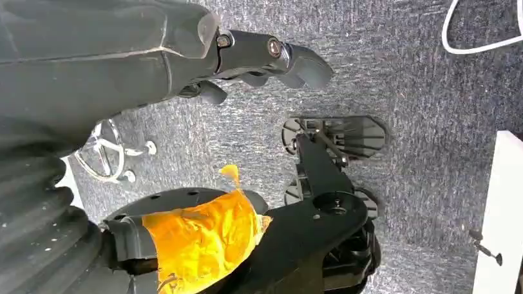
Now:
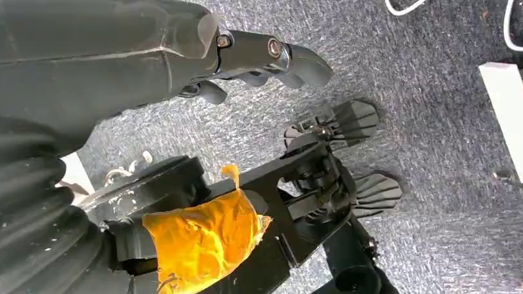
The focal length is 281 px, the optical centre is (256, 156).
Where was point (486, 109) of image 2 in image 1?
[484, 171]
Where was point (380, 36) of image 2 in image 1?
[420, 64]
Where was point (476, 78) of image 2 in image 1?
[489, 141]
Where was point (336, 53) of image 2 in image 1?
[369, 62]
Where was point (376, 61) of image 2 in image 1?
[405, 87]
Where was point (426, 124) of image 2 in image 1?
[425, 164]
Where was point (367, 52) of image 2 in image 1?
[400, 74]
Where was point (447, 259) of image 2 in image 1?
[390, 278]
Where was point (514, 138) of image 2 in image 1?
[498, 209]
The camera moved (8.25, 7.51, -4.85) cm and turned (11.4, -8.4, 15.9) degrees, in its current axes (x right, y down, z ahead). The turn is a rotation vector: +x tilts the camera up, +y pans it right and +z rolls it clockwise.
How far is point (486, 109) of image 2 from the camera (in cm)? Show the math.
Match in image 1: (484, 171)
Lens distortion: small
Without the rotation = (484, 171) rotated by (-11.4, 8.4, -15.9) degrees = (567, 154)
Shift in x = 567 − 486 = 81 px
Pixels from centre = 567 − 256 = 311 px
Depth = (focal length × move right − pixels from centre × move ahead) / shift = (281 × 8.25 − 311 × (-4.85)) / 81 = (2318.25 − (-1508.35)) / 81 = 3826.6 / 81 = 47.2 cm
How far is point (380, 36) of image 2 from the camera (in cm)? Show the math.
Match in image 1: (420, 64)
Lens distortion: small
Without the rotation = (420, 64) rotated by (-11.4, 8.4, -15.9) degrees = (441, 69)
Shift in x = 441 − 380 = 61 px
Pixels from centre = 441 − 256 = 185 px
Depth = (focal length × move right − pixels from centre × move ahead) / shift = (281 × 8.25 − 185 × (-4.85)) / 61 = (2318.25 − (-897.25)) / 61 = 3215.5 / 61 = 52.7 cm
